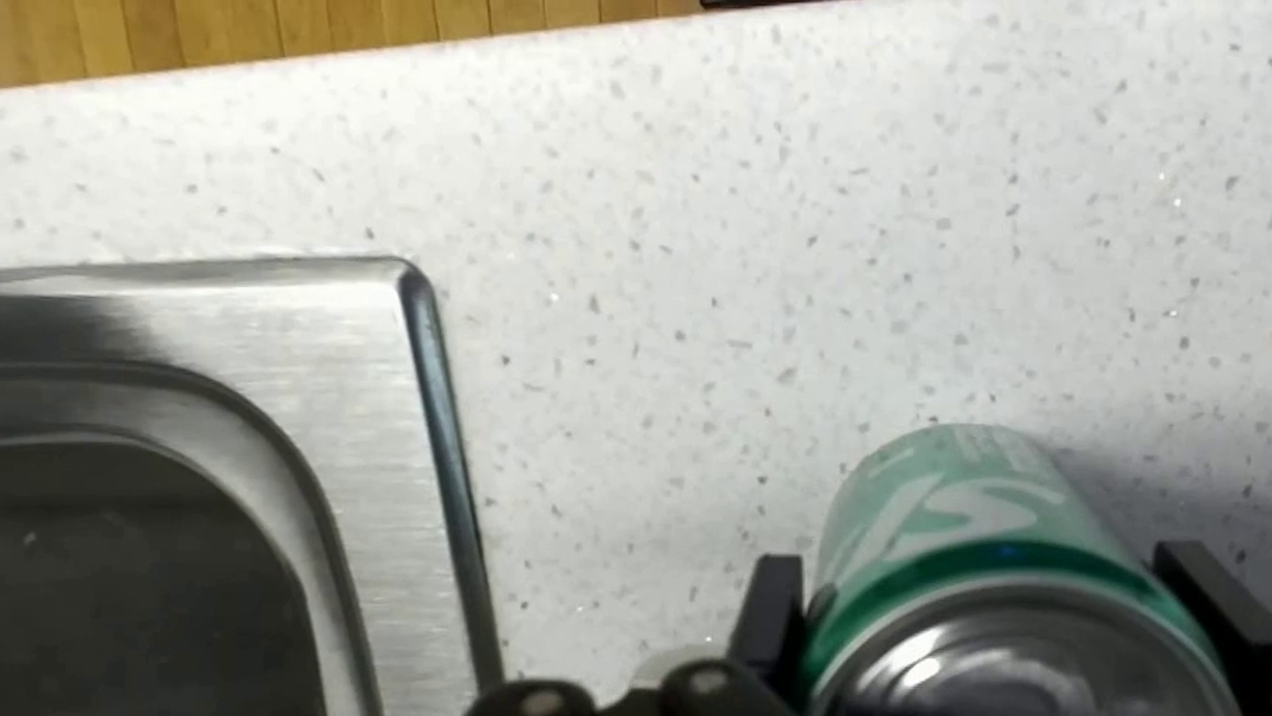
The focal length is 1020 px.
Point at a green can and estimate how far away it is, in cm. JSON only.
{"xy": [1012, 660], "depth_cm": 12.8}
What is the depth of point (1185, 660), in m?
0.127
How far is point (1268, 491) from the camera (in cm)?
20.9
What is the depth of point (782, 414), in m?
0.220
